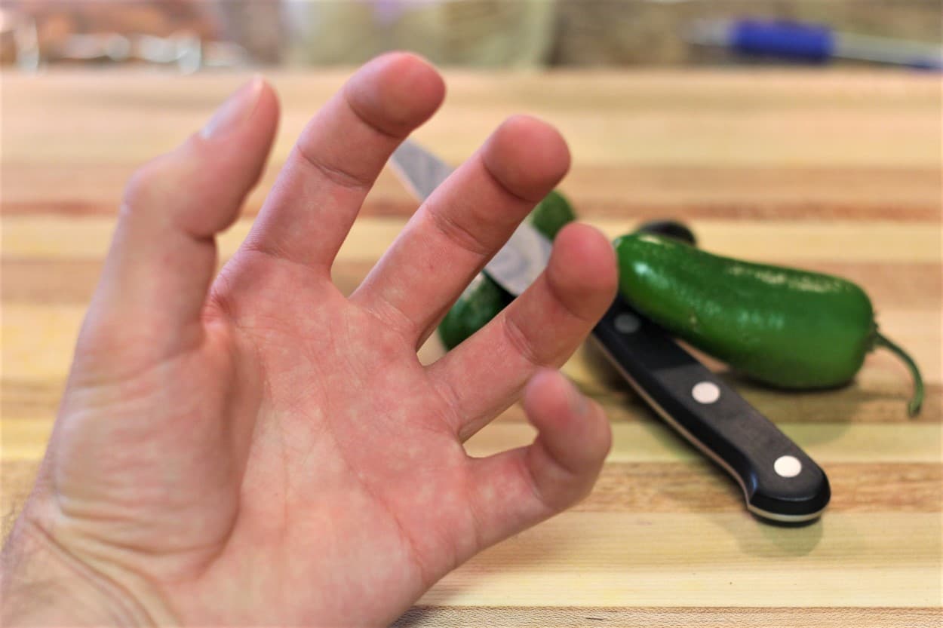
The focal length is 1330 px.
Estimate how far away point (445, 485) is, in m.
0.323
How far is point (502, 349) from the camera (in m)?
0.341
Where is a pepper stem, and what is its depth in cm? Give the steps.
Position in the image: (913, 372)
Endpoints: (876, 331), (919, 410)
Size in pixels = sqrt((919 - 876)**2 + (410 - 331)**2) = 90 px
Physical size ~ 2.7 cm
Distance from the camera = focal length * physical size / size in pixels = 1330 * 2.7 / 90 = 39.9 cm
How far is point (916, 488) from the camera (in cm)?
37.5
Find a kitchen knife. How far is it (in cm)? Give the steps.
Position in the image: (663, 378)
Endpoints: (399, 148), (821, 510)
Size in pixels = sqrt((821 - 399)**2 + (510 - 148)**2) = 556 px
Physical size ~ 15.8 cm
Distance from the camera = focal length * physical size / size in pixels = 1330 * 15.8 / 556 = 37.8 cm
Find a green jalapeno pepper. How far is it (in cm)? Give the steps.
Position in the image: (757, 312)
Endpoints: (621, 264), (920, 377)
Size in pixels = sqrt((920 - 621)**2 + (377 - 264)**2) = 320 px
Physical size ~ 9.4 cm
Distance from the camera = focal length * physical size / size in pixels = 1330 * 9.4 / 320 = 39.1 cm
